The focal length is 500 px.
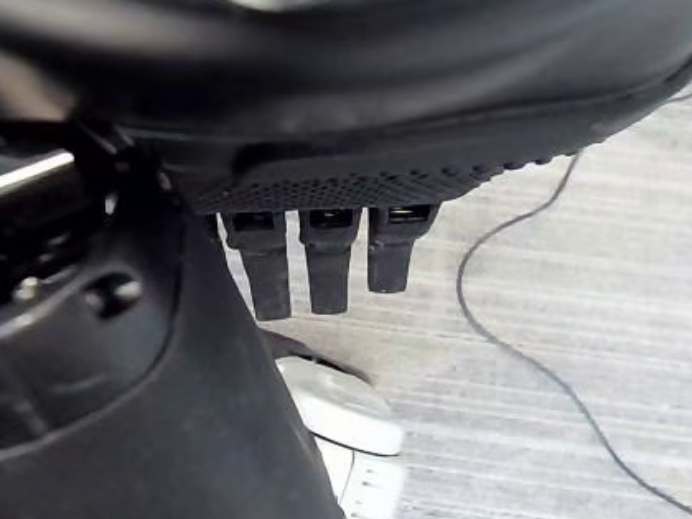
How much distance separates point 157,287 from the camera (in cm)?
6.1

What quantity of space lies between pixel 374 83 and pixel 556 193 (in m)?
0.647

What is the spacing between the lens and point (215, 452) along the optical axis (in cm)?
7.1

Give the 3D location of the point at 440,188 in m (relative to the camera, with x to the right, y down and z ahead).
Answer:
(0.018, -0.014, 0.096)

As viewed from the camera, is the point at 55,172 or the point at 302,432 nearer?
the point at 55,172

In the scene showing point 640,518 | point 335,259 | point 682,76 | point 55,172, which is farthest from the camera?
point 640,518

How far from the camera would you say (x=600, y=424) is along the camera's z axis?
637 mm

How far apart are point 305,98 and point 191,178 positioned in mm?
28

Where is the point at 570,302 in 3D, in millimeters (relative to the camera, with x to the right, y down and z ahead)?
(279, 53, 644)

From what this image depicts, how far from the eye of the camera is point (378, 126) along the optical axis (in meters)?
0.071

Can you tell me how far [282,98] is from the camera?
61 mm

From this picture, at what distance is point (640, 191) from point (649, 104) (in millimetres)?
650

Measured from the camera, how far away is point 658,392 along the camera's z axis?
0.637 meters

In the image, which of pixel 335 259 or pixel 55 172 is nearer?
pixel 55 172

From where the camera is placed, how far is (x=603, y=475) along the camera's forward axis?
636 millimetres

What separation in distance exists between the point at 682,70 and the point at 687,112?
0.701m

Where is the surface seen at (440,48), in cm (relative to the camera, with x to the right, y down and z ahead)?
(1.1, -2.5, 6.0)

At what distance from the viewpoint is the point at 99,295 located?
55mm

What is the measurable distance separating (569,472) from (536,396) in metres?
0.097

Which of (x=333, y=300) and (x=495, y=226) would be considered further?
(x=495, y=226)

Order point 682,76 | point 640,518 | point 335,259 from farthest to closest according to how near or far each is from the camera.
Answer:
point 640,518, point 335,259, point 682,76

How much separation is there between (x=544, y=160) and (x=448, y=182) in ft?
0.055

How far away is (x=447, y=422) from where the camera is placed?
644 millimetres
